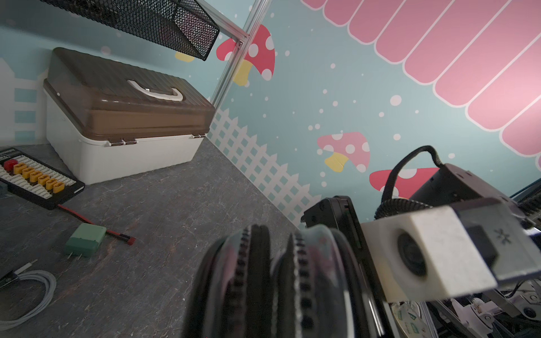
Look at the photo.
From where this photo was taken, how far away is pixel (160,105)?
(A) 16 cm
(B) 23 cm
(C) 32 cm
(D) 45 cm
(D)
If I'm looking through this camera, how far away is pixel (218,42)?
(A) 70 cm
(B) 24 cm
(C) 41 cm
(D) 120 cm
(A)
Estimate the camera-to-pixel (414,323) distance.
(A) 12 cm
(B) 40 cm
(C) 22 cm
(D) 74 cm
(D)
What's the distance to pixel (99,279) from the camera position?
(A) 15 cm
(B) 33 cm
(B)
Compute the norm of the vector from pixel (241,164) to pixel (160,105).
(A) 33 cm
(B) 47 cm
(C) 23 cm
(B)
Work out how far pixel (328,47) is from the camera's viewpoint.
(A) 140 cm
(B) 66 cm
(B)
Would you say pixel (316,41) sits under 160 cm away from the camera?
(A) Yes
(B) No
(A)
